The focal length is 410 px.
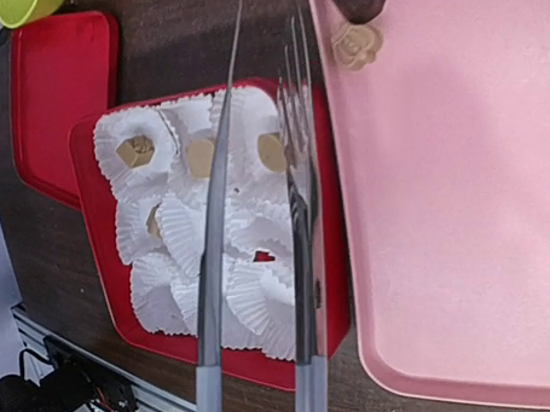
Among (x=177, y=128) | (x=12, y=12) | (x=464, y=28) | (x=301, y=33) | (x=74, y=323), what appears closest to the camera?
(x=464, y=28)

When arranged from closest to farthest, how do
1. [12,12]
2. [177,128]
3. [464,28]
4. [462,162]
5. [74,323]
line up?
1. [464,28]
2. [462,162]
3. [177,128]
4. [12,12]
5. [74,323]

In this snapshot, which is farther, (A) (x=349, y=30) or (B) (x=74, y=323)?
(B) (x=74, y=323)

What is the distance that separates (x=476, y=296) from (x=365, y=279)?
0.232 feet

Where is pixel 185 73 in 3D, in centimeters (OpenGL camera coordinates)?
(-6.3, 9.6, -28.0)

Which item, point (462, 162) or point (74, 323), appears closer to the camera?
point (462, 162)

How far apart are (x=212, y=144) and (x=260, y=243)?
0.241 feet

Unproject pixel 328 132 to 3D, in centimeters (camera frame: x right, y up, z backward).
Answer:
(3.0, 4.2, -23.0)

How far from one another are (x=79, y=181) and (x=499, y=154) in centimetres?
28.0

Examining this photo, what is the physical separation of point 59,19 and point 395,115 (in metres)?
0.314

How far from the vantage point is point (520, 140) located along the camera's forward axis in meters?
0.187

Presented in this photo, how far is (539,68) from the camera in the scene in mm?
171

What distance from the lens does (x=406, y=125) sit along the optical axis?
216 millimetres

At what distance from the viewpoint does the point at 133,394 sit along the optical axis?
45.4 centimetres

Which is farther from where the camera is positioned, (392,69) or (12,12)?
(12,12)

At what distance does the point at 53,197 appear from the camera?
39.3 cm

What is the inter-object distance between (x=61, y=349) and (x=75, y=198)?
27.5 cm

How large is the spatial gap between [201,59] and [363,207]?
5.83 inches

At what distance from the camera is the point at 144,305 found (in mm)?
335

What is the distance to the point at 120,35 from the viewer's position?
0.985 ft

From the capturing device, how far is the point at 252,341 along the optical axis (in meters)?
0.284

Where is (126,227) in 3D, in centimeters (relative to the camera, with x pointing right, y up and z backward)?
(-12.1, -1.7, -31.9)

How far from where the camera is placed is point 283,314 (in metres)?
0.289
